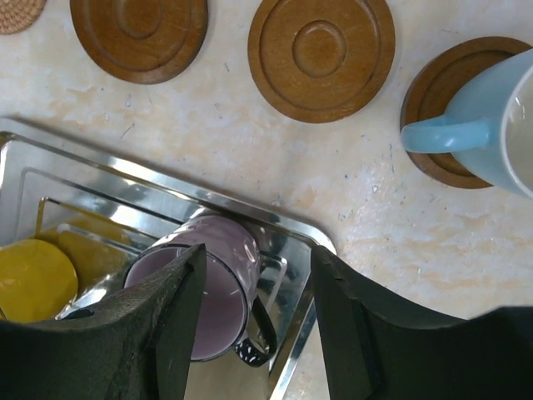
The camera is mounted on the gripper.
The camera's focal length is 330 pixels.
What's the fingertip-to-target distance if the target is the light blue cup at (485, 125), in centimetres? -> 12.7 cm
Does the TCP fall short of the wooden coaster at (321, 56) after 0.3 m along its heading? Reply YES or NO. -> NO
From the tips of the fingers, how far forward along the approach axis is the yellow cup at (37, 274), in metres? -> 0.052 m
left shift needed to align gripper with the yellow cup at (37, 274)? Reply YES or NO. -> YES
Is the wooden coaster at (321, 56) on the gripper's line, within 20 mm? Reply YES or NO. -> NO
